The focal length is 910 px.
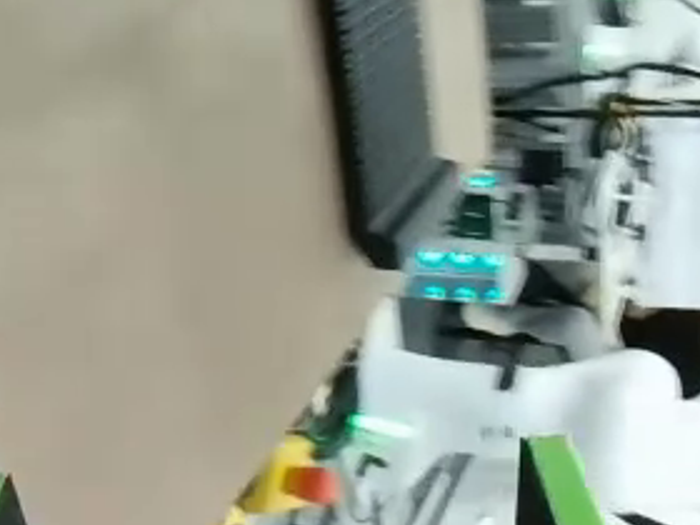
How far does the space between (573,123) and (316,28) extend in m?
2.016

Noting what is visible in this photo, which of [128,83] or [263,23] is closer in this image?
[128,83]

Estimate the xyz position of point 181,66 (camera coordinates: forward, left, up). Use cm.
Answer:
(53.5, 10.2, 12.0)

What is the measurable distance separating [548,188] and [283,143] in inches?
92.07

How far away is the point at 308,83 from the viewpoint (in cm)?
69.2

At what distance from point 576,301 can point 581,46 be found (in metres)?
1.323

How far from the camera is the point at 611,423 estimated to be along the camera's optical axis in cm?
98.3

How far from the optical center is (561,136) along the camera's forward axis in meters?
2.634

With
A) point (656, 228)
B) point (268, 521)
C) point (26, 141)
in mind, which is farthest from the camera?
point (656, 228)

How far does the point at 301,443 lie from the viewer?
36.00 inches

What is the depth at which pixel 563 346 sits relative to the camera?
3483mm

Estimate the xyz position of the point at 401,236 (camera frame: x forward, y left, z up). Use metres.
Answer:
(0.786, -0.045, 0.023)

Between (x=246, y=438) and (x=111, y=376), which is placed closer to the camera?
(x=111, y=376)

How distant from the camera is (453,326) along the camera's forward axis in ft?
12.783

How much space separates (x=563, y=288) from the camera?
357.7cm

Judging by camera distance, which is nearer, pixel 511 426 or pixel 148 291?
pixel 148 291

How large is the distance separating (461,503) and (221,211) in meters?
1.089

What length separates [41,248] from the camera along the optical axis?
43.9 cm

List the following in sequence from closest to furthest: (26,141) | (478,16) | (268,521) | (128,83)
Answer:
(26,141) < (128,83) < (268,521) < (478,16)

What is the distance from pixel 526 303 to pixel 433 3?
9.344 ft

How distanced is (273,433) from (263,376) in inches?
2.14

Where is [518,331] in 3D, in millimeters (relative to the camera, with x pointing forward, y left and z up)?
(3682, -697, -284)

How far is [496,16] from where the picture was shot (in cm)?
271.5
